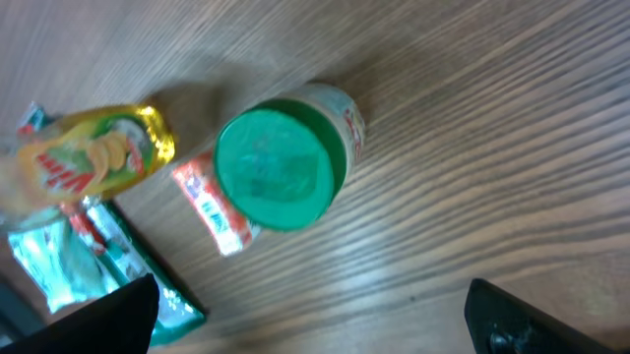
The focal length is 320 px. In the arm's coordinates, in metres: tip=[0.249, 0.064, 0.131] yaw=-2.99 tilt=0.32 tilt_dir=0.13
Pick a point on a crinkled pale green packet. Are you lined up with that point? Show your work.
Crinkled pale green packet: at (75, 275)
Spot straight below the gripper: (378, 145)
Error right in the image ≈ -0.321 m
Error up in the image ≈ -0.180 m
Image right, in the arm's axes = (cos(yaw), sin(yaw)) = (cos(-2.99), sin(-2.99)) = (-0.989, -0.151)
Image up, in the arm's axes = (-sin(yaw), cos(yaw)) = (0.151, -0.989)
Move = error right × image right + error up × image up = -0.321 × (-0.989, -0.151) + (-0.180) × (0.151, -0.989) = (0.290, 0.226) m
New position = tip + move = (0.249, 0.064) + (0.290, 0.226) = (0.539, 0.290) m
Length of the move = √(0.290² + 0.226²) = 0.368 m
Lined up (within 0.02 m)? 0.368 ≥ 0.02, so no
